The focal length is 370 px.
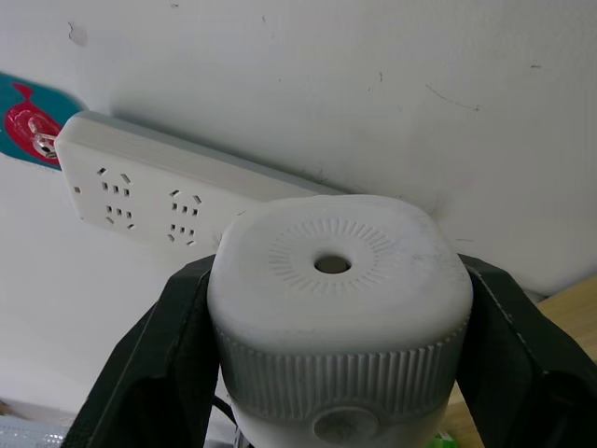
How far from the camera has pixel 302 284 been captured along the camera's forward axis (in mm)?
74

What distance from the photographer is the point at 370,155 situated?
0.662 ft

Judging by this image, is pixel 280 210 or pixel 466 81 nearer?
pixel 280 210

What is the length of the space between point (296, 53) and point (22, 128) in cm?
18.0

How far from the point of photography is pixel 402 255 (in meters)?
0.080

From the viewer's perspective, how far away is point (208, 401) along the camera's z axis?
0.075m

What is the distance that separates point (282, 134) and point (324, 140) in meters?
0.024

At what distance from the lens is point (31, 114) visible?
214 mm

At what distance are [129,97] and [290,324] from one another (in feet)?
0.611

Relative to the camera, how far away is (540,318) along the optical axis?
6.4 centimetres

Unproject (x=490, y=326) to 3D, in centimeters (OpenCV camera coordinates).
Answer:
(3.6, 1.9, 6.7)

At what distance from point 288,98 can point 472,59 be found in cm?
8.6

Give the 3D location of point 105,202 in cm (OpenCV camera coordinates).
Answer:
(-11.4, -1.2, 21.3)

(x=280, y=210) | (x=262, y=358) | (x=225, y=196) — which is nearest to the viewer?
(x=262, y=358)

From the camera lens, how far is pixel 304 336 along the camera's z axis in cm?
6.3

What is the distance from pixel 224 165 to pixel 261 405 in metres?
0.140

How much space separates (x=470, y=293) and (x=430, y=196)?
0.154 m

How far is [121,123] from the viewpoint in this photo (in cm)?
19.7

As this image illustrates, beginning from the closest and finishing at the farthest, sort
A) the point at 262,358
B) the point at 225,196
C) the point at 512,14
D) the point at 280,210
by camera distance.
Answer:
the point at 262,358 < the point at 280,210 < the point at 512,14 < the point at 225,196

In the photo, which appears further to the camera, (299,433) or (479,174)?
(479,174)

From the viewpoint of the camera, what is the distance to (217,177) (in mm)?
189

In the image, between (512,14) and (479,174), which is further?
(479,174)

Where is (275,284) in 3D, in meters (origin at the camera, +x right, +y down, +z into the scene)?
(-0.005, 0.012, 0.073)
